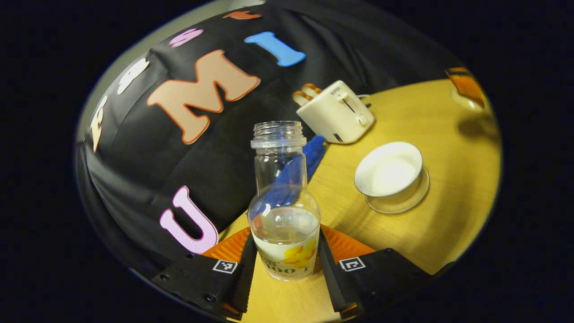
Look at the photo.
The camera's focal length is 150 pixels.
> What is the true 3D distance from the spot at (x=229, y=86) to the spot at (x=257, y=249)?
roughly 51.6 centimeters
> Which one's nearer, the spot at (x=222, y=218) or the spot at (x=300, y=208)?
The spot at (x=300, y=208), it seems.
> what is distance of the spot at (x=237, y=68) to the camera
Looks like 38.8 centimeters.
